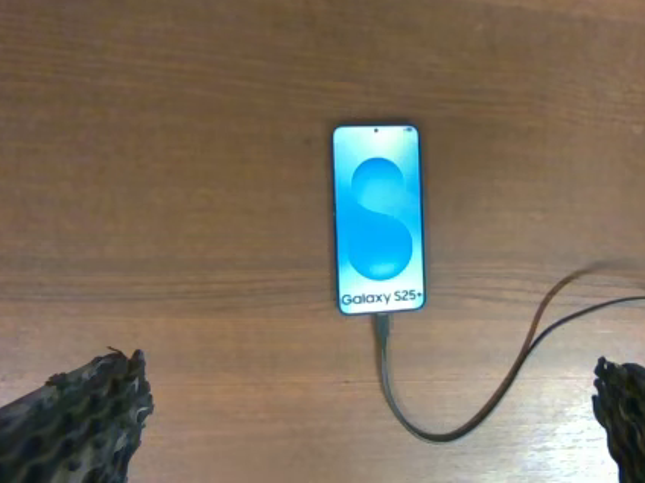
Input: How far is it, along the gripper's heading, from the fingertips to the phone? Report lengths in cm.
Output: 29
